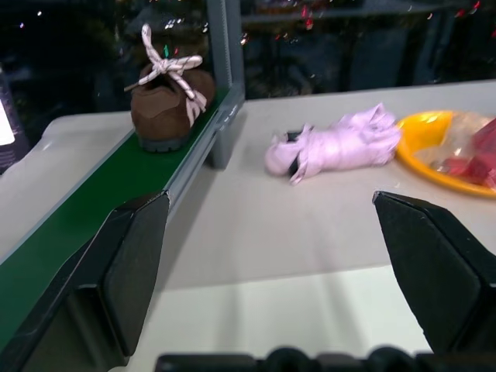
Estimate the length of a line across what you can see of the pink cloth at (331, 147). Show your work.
Physical size ≈ 16.3 cm
Opposite edges: (265, 166), (399, 129)
Apparent size = √((399 - 265)² + (166 - 129)²) = 139 px
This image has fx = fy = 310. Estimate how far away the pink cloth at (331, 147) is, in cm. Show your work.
Depth = focal length · physical size / apparent size = 310 · 16.3 / 139 = 36.4 cm
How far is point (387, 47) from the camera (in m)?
0.909
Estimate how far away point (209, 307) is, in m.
0.242
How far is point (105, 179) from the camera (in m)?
0.274
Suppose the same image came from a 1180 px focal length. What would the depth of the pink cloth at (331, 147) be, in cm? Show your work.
Depth = focal length · physical size / apparent size = 1180 · 16.3 / 139 = 138.4 cm
